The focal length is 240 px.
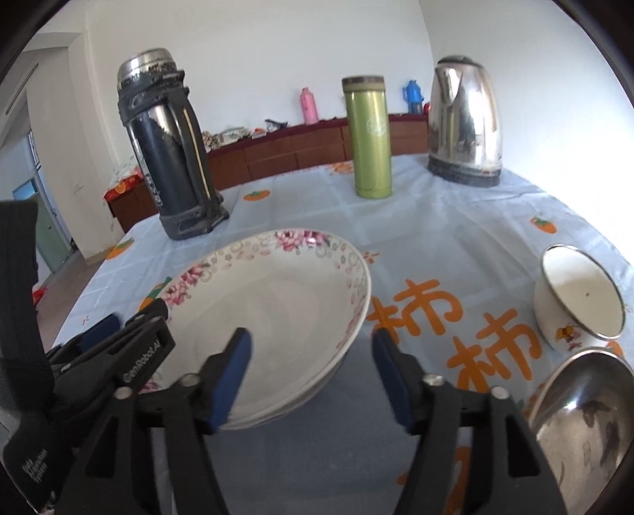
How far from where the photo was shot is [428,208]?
0.962 ft

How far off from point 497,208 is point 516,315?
211 millimetres

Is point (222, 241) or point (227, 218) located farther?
point (227, 218)

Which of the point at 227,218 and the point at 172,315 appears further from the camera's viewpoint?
the point at 227,218

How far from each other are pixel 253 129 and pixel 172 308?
2.287 m

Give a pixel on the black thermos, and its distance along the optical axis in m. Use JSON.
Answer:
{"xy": [170, 145], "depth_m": 0.275}

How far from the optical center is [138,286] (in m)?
0.283

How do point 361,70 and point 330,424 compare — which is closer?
point 330,424

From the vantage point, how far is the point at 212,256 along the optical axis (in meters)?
0.216

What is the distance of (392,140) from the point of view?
177.8cm

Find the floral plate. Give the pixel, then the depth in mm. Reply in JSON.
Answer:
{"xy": [273, 309], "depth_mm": 197}

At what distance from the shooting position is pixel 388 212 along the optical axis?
0.302m

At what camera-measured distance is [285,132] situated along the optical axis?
1.732 m

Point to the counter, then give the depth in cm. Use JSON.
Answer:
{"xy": [455, 221], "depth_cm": 25.9}

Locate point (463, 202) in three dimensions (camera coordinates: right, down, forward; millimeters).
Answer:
(226, -101, 295)

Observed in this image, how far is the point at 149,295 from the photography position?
259mm

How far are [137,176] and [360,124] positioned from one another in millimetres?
2447

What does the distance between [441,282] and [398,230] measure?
95mm

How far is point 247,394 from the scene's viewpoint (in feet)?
0.461

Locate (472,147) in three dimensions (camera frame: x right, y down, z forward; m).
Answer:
(0.283, -0.216, 0.312)
